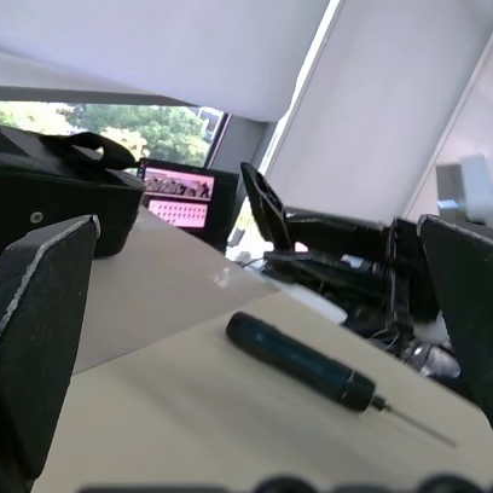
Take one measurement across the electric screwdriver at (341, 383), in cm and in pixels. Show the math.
Actual span ≈ 3.8 cm
Edges: (333, 400), (350, 367)
Apparent span = √((350 - 333)² + (400 - 367)²) = 37 px
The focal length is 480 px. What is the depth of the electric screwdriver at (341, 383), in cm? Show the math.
Distance from the camera = focal length · actual span / apparent span = 480 · 3.8 / 37 = 49.3 cm
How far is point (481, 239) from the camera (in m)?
0.08
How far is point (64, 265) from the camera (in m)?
0.08
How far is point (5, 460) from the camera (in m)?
0.07
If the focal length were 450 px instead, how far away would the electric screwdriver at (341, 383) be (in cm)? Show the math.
Distance from the camera = focal length · actual span / apparent span = 450 · 3.8 / 37 = 46.2 cm
